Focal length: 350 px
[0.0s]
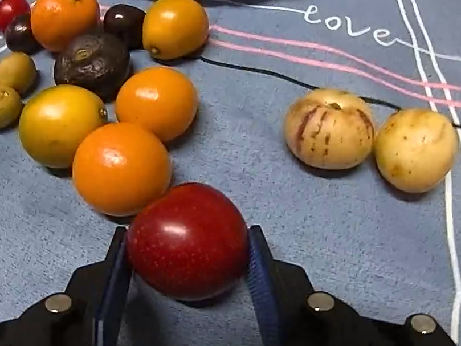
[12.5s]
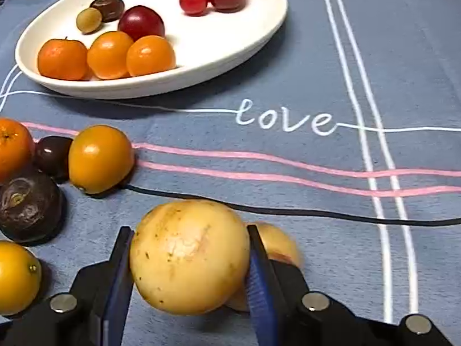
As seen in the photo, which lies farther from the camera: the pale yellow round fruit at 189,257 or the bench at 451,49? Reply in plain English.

The bench is farther.

